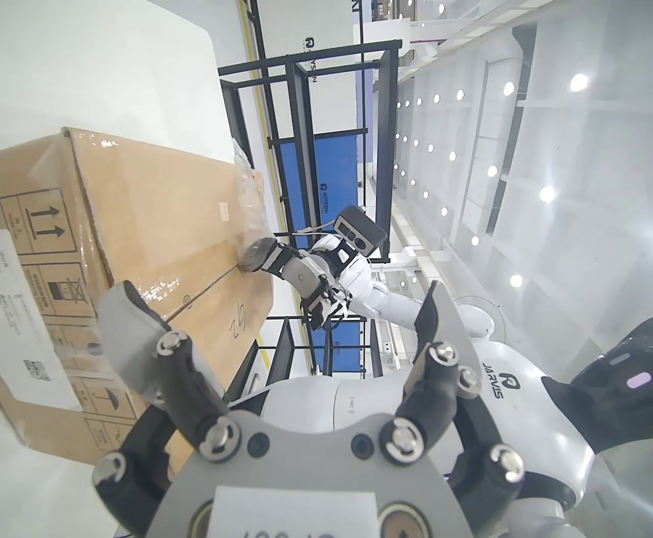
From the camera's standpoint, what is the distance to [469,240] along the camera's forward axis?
19.076 ft

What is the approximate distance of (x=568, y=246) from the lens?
3.93m

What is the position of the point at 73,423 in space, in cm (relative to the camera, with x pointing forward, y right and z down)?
(16.6, -17.9, 11.3)

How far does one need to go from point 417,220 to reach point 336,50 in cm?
703.2

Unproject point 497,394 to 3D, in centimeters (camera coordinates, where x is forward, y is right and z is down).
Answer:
(39.4, 31.3, 20.5)

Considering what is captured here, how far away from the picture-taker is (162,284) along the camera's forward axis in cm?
17.4

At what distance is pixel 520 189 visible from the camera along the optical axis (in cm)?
456.4

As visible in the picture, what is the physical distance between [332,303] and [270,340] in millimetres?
2306

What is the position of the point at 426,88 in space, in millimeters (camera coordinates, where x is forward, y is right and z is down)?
(6036, 2937, -4758)

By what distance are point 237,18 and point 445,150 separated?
567.8cm

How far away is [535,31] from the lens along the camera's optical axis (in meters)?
3.41

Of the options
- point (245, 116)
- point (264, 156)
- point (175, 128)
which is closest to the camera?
point (175, 128)

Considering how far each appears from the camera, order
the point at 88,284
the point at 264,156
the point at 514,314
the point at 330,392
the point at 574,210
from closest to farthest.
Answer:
the point at 88,284 < the point at 330,392 < the point at 264,156 < the point at 574,210 < the point at 514,314

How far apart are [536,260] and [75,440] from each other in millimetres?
6155

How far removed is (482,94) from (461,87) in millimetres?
540

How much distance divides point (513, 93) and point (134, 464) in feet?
21.08

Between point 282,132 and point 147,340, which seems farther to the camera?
point 282,132

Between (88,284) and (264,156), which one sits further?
(264,156)

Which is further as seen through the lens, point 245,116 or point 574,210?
point 574,210

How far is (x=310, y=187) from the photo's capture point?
115.3cm

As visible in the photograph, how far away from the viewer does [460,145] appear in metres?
5.50

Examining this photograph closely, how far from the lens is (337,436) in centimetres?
6.0

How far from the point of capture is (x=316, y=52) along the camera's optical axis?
2.360 ft
